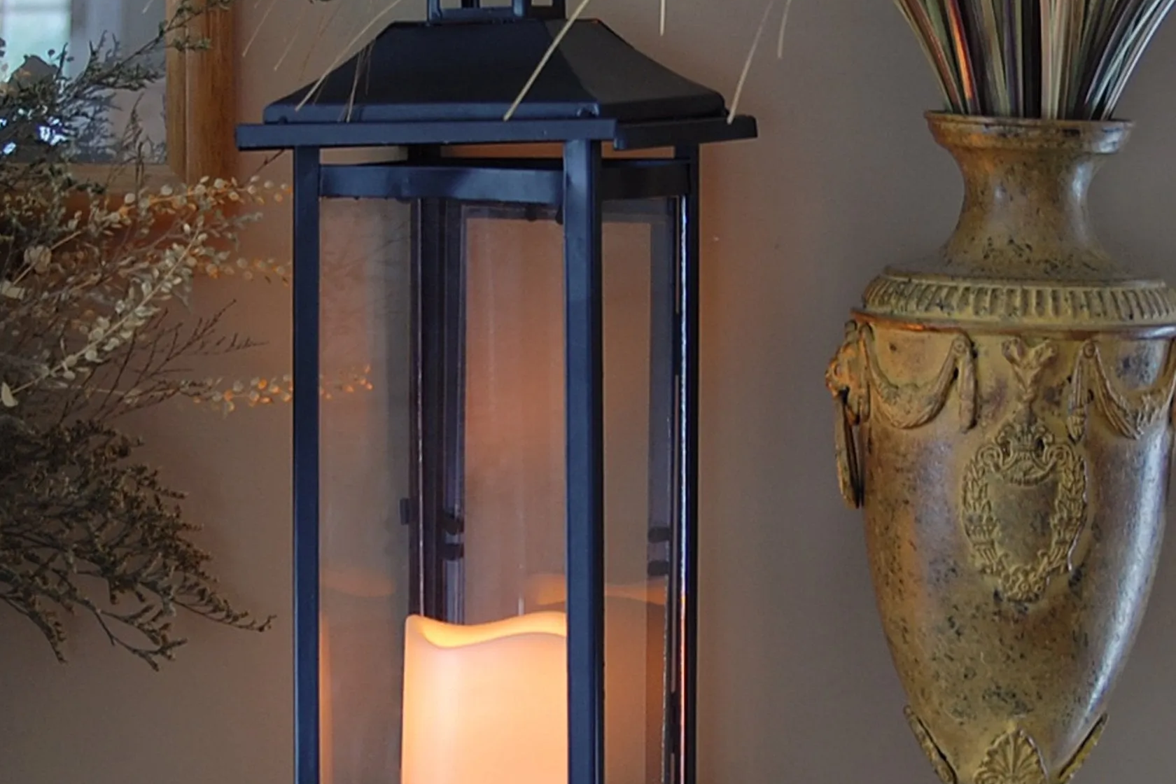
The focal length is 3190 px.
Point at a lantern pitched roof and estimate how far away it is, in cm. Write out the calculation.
Location: (497, 63)
Opposite edges: (241, 126), (749, 117)
Apparent span = √((749 − 241)² + (126 − 117)²) = 508 px
True span ≈ 19.2 cm
Distance = focal length × true span ÷ apparent span = 3190 × 19.2 ÷ 508 = 120.6 cm
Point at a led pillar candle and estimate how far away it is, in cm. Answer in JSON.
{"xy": [486, 768], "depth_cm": 124.1}
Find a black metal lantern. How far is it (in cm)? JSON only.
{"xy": [498, 511], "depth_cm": 122.8}
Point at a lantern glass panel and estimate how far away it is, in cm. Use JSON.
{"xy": [442, 563], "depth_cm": 123.9}
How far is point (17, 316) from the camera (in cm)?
126.1
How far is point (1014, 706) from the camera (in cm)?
123.2
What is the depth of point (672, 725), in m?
1.301
